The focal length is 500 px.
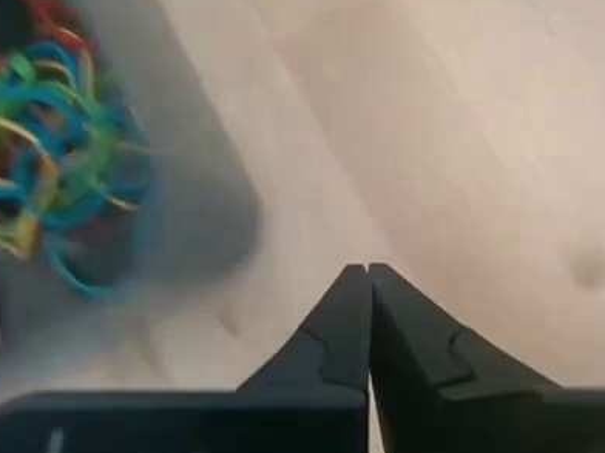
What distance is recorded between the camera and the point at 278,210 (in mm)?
183

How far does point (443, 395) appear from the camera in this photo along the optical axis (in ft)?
0.207

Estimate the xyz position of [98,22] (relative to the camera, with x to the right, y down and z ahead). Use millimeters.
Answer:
(-86, -86, 210)

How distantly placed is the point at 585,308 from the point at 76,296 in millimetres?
185

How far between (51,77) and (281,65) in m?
0.088

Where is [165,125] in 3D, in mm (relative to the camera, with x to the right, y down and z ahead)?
(-54, -40, 198)

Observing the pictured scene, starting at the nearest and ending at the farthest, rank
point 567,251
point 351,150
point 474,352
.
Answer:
point 474,352 → point 567,251 → point 351,150

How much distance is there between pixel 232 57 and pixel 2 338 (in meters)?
0.150

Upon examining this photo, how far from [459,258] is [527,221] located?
0.024 m

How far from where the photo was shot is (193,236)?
19.1 centimetres

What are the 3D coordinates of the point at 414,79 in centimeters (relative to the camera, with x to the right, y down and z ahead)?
(3.9, -5.1, 17.2)

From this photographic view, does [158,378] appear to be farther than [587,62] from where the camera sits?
Yes

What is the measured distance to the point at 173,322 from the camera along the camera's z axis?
0.628ft

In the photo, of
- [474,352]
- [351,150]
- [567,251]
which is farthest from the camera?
[351,150]

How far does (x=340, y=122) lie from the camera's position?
0.585 feet

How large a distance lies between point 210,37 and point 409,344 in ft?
0.523

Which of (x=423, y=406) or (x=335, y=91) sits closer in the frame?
(x=423, y=406)

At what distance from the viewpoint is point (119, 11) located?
0.683ft

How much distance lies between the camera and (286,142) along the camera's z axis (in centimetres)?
18.4

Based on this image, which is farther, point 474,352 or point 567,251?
point 567,251

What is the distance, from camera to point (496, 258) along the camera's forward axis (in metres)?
0.160

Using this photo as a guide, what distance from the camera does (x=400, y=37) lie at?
17.4 centimetres
